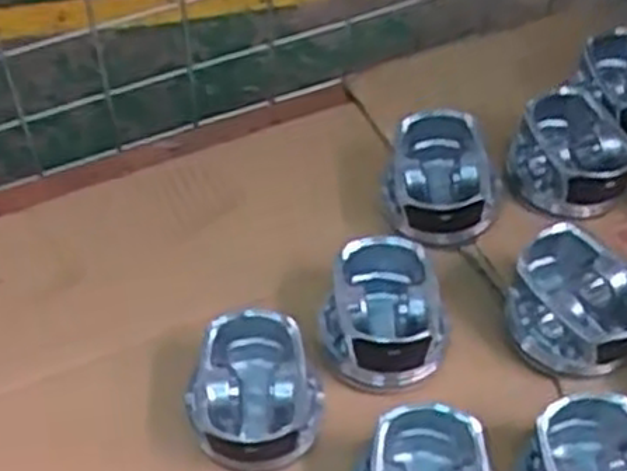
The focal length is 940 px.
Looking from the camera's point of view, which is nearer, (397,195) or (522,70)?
(397,195)

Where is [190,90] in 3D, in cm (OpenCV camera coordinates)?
(-13.5, -15.8, 101.6)

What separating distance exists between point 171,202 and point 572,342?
0.267 metres

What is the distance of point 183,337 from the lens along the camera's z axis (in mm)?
576

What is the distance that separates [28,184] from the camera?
2.108 ft

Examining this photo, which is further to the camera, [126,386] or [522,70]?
[522,70]

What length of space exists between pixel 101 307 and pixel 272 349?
11.8 cm

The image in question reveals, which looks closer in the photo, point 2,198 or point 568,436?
point 568,436

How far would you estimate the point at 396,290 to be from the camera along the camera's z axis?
0.567m

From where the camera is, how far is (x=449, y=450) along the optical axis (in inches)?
19.69

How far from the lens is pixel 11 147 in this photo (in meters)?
0.952

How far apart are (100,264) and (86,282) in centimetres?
1.5

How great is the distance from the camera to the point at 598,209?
62.1 cm

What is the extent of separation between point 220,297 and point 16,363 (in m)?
0.130

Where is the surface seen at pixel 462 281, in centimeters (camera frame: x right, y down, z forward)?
(8.9, 2.8, 58.1)

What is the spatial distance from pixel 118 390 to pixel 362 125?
257 mm

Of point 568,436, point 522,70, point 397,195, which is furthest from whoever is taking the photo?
point 522,70

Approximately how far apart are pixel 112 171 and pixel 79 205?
53 millimetres

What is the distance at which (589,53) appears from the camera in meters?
0.658

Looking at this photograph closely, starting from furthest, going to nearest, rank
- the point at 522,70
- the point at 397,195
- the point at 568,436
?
1. the point at 522,70
2. the point at 397,195
3. the point at 568,436

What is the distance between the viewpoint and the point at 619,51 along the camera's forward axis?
0.661 m

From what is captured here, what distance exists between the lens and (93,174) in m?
0.665

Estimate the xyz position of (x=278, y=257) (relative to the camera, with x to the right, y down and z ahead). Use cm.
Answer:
(-2.3, 1.4, 61.5)
